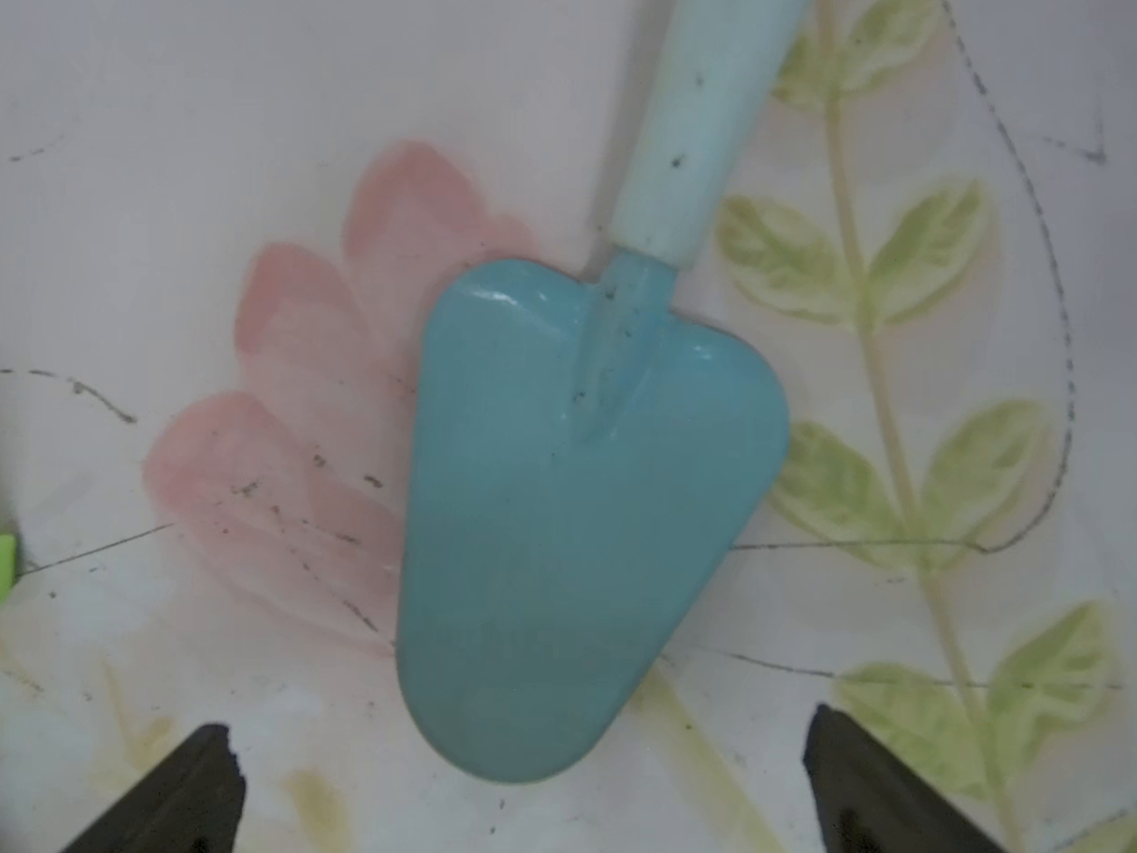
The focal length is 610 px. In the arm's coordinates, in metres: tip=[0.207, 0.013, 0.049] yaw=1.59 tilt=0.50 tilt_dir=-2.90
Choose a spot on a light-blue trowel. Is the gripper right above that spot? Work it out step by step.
Light-blue trowel: pixel (587, 537)
Spot straight below the gripper: (534, 687)
Gap right in the picture ≈ 0.011 m
Gap up in the picture ≈ 0.028 m
Picture right, in the arm's axes = (cos(yaw), sin(yaw)) = (cos(1.59), sin(1.59)) = (-0.019, 1.000)
Picture up, in the arm's axes = (-sin(yaw), cos(yaw)) = (-1.000, -0.019)
Move = gap right × picture right + gap up × picture up = 0.011 × (-0.019, 1.000) + 0.028 × (-1.000, -0.019) = (-0.028, 0.010) m
Goal = tip + move = (0.207, 0.013) + (-0.028, 0.010) = (0.179, 0.023) m
Length of the move = √((-0.028)² + 0.010²) = 0.030 m
Lined up (within 0.02 m)? 0.030 ≥ 0.02, so no
